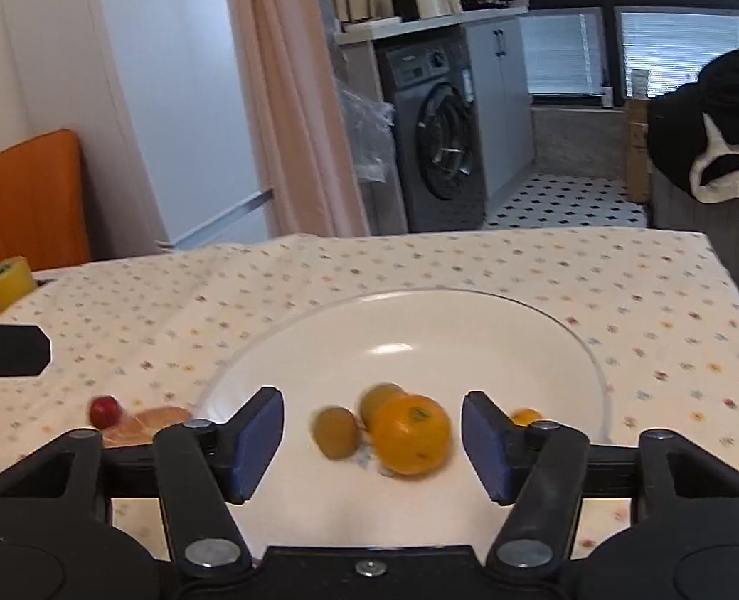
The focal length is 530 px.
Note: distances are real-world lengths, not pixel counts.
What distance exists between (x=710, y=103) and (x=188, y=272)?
1.00m

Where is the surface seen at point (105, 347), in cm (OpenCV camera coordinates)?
(-23.1, 4.4, 42.5)

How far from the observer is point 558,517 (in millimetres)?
65

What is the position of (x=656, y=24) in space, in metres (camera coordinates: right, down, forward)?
(1.403, -1.325, 2.058)

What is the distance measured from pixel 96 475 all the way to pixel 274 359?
0.797 feet

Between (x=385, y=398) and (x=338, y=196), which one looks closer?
(x=385, y=398)

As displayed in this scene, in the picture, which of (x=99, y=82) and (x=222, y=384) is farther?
(x=99, y=82)

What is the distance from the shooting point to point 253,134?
3.955ft

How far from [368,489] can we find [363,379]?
8.0cm

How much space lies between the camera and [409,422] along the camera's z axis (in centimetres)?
24.1

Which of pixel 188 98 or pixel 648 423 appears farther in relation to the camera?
pixel 188 98

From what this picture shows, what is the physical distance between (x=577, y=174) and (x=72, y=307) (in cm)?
259.2

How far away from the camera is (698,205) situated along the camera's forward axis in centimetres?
94.4

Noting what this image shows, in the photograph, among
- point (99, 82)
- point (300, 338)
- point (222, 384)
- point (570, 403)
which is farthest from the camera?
point (99, 82)

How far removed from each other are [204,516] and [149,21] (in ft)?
3.66

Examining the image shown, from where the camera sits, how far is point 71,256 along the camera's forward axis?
3.357 ft

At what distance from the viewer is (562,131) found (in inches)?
99.31

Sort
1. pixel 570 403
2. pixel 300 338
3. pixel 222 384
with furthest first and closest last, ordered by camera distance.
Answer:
pixel 300 338 > pixel 222 384 > pixel 570 403

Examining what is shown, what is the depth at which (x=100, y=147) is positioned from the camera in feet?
3.37

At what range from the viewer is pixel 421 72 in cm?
169.2

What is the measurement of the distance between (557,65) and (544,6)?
0.33 metres

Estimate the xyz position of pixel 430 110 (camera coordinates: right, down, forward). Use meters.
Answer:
(0.214, -0.661, 1.769)

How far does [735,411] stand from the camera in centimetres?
23.6
